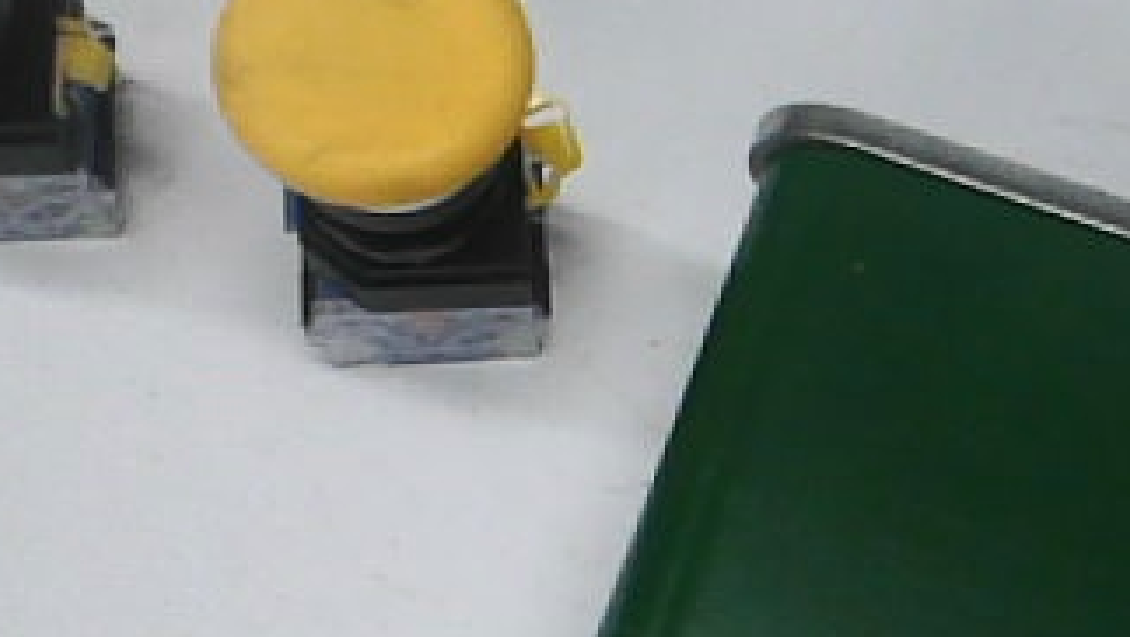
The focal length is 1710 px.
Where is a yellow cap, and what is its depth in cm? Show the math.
Pixel: (376, 57)
Endpoints: (215, 64), (533, 64)
Span in the image = 533 - 215 = 318 px
Real span: about 3.8 cm
Distance = focal length * real span / span in the image = 1710 * 3.8 / 318 = 20.4 cm
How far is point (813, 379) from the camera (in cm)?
20.7
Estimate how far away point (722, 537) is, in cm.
20.1
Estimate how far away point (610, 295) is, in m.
0.284
